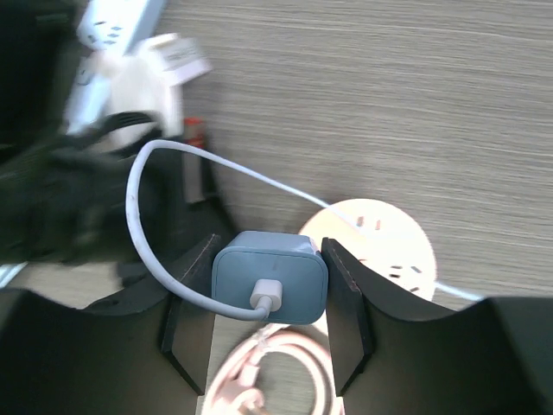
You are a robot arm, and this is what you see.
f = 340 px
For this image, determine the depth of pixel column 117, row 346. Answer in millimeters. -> 54
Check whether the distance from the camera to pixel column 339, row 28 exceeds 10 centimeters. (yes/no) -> yes
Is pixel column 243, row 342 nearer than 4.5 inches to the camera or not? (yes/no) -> no
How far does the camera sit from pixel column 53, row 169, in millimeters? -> 140
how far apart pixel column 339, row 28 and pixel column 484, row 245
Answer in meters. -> 0.213
